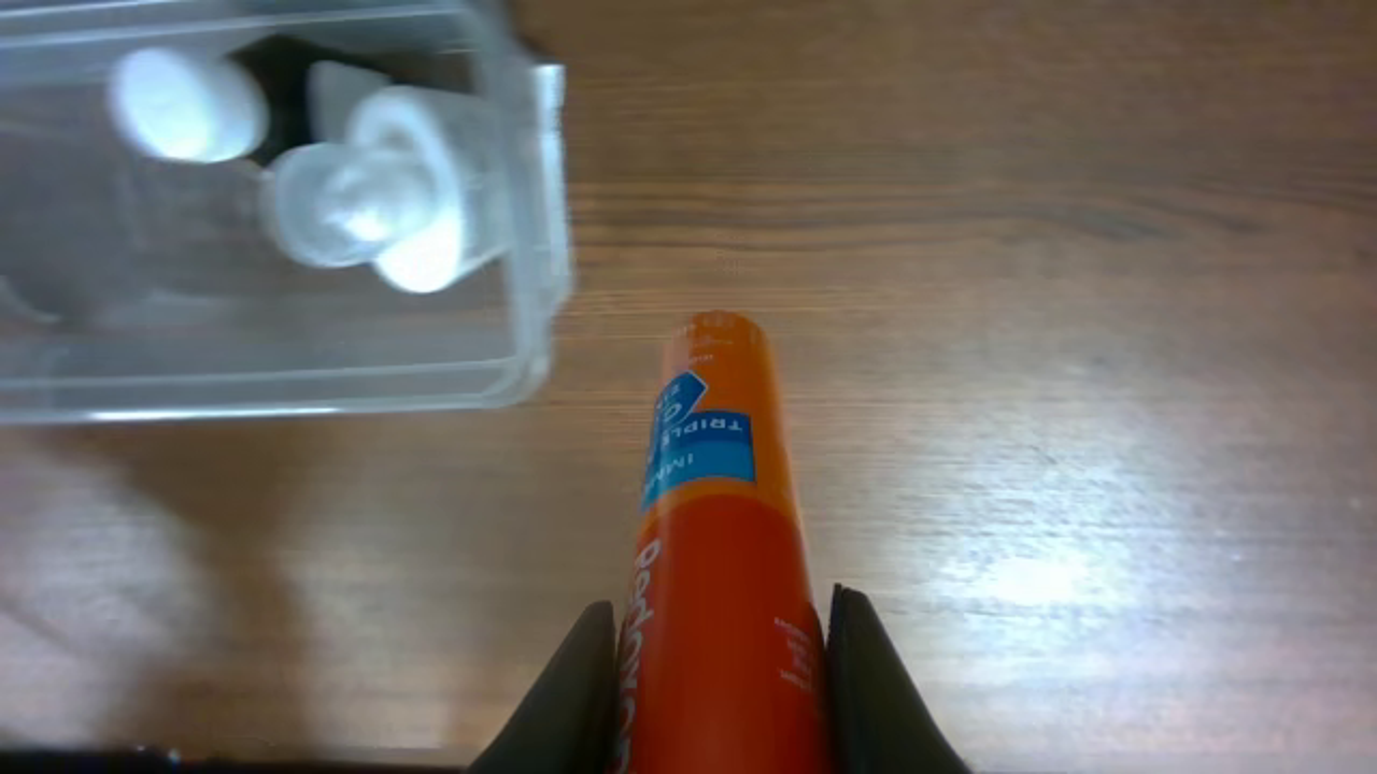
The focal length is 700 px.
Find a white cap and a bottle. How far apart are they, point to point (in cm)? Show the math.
White cap: pixel (188, 106), depth ≈ 19.2 cm
Bottle: pixel (719, 658), depth ≈ 7.5 cm
Offset in the image plane ≈ 17.7 cm
Depth offset = 19.2 - 7.5 = 11.7 cm
Straight-line distance = √(offset in the image plane² + depth offset²) = √(17.7² + 11.7²) = 21.2 cm
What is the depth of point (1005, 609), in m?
0.362
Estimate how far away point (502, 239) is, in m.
0.233
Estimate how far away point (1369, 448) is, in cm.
31.7
